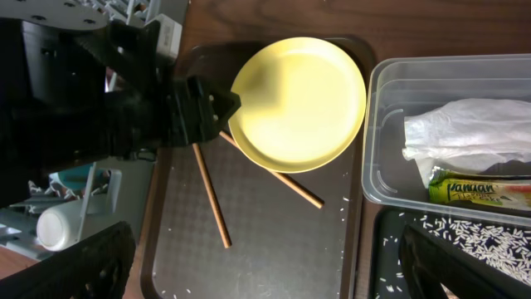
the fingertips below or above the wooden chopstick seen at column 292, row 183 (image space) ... below
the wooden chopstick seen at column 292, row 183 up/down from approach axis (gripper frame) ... down: 11.8 centimeters
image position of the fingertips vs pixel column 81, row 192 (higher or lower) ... lower
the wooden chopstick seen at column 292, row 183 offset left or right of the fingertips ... right: 3.7 centimeters
